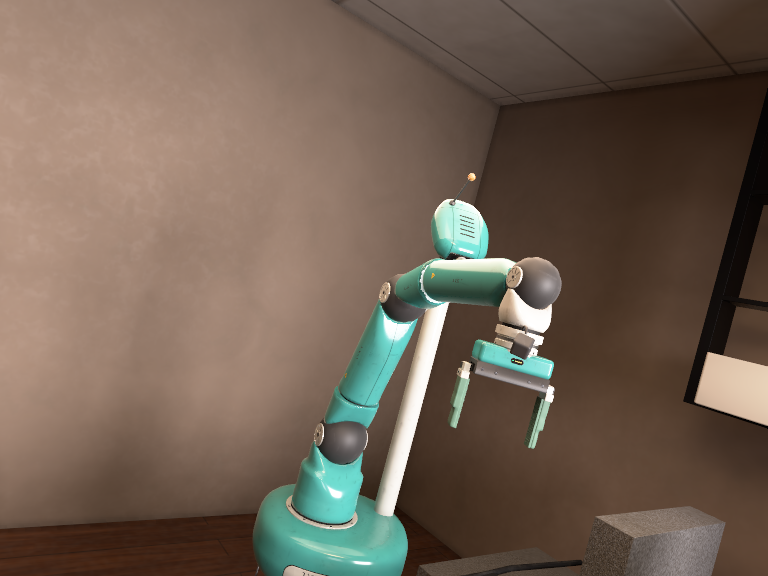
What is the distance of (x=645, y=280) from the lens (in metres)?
2.60

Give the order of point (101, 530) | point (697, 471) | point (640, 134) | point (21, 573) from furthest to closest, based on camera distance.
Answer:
point (640, 134) > point (101, 530) > point (697, 471) > point (21, 573)

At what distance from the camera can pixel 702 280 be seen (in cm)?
240.1

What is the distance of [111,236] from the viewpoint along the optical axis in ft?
7.69

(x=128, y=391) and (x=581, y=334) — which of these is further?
(x=581, y=334)

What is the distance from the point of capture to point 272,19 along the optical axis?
2599 millimetres

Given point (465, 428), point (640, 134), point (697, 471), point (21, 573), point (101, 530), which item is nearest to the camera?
point (21, 573)

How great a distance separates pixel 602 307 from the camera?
2.74m

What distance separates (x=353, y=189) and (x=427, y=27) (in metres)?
0.90

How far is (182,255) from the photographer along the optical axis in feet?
8.31

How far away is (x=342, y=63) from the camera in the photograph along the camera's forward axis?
2853 millimetres

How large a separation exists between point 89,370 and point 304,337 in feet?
3.43

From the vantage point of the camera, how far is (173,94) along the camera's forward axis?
2.40 metres

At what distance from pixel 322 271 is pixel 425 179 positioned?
0.87m

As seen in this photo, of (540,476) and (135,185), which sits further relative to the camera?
(540,476)

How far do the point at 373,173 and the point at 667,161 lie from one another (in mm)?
1487

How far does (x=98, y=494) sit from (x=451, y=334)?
2.10 metres

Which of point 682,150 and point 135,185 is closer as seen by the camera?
point 135,185

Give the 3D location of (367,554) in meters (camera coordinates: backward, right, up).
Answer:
(-1.166, -0.035, -0.566)

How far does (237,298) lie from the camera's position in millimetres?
2725

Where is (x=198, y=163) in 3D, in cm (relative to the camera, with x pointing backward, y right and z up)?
(-250.7, -84.8, 56.9)

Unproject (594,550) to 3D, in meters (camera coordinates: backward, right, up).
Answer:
(-1.561, 0.599, -0.747)

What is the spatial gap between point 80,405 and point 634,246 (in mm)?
2651
